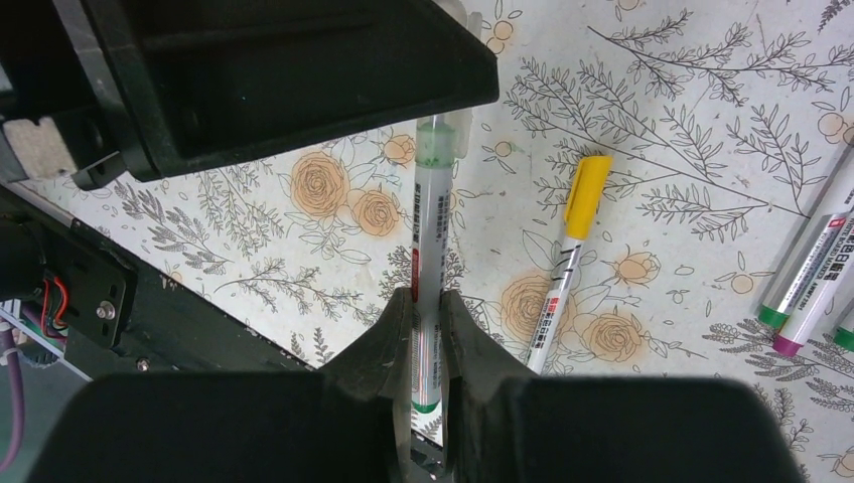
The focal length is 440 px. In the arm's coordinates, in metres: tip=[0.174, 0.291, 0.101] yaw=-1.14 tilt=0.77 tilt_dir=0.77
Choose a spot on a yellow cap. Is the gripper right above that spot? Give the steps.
Yellow cap: at (594, 166)
Going straight down, the gripper lands at: (485, 252)
Gap right in the image ≈ 0.054 m
Gap up in the image ≈ 0.046 m
Image right, in the arm's axes = (cos(yaw), sin(yaw)) = (cos(-1.14), sin(-1.14)) = (0.418, -0.909)
Image up, in the arm's axes = (-sin(yaw), cos(yaw)) = (0.909, 0.418)
Move = gap right × image right + gap up × image up = 0.054 × (0.418, -0.909) + 0.046 × (0.909, 0.418) = (0.064, -0.030) m
New position = tip + move = (0.174, 0.291) + (0.064, -0.030) = (0.238, 0.261) m
Length of the move = √(0.064² + (-0.030)²) = 0.071 m
Lined up (within 0.02 m)? 0.071 ≥ 0.02, so no
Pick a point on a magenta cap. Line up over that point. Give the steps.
Magenta cap: at (784, 346)
Going straight down, the gripper lands at: (485, 252)
Gap right in the image ≈ 0.140 m
Gap up in the image ≈ -0.036 m
Image right, in the arm's axes = (cos(yaw), sin(yaw)) = (cos(-1.14), sin(-1.14)) = (0.418, -0.909)
Image up, in the arm's axes = (-sin(yaw), cos(yaw)) = (0.909, 0.418)
Move = gap right × image right + gap up × image up = 0.140 × (0.418, -0.909) + (-0.036) × (0.909, 0.418) = (0.026, -0.142) m
New position = tip + move = (0.174, 0.291) + (0.026, -0.142) = (0.200, 0.149) m
Length of the move = √(0.026² + (-0.142)²) = 0.144 m
Lined up to begin with (within 0.02 m)? 0.144 ≥ 0.02, so no
